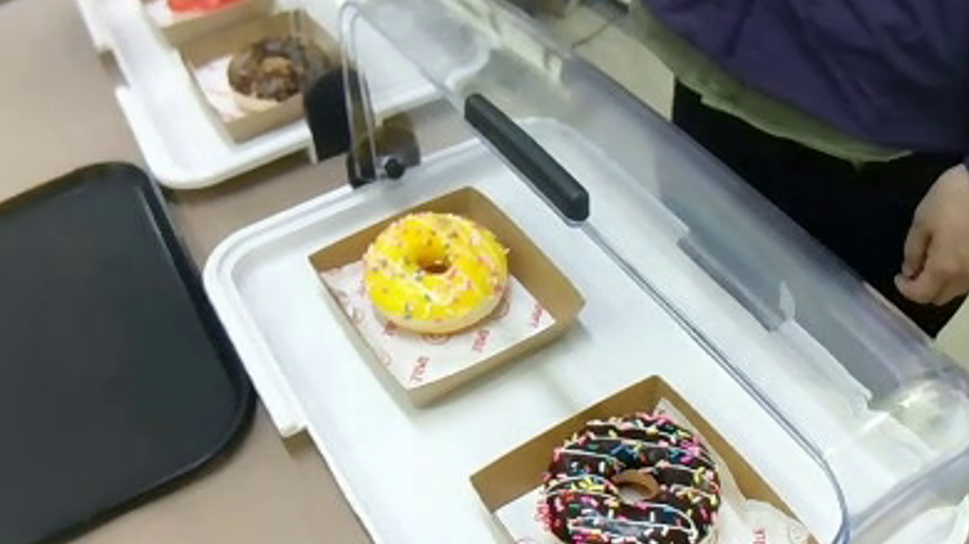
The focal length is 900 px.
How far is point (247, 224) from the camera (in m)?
0.66
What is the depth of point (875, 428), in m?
0.34
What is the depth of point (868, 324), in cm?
37.1
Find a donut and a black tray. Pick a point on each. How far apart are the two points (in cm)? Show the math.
Donut: pixel (436, 269), depth ≈ 59.0 cm
Black tray: pixel (60, 373), depth ≈ 56.4 cm
Gap in the image plane ≈ 27.3 cm
Depth gap = 59.0 - 56.4 = 2.6 cm
Total distance = √(gap in the image plane² + depth gap²) = √(27.3² + 2.6²) = 27.4 cm
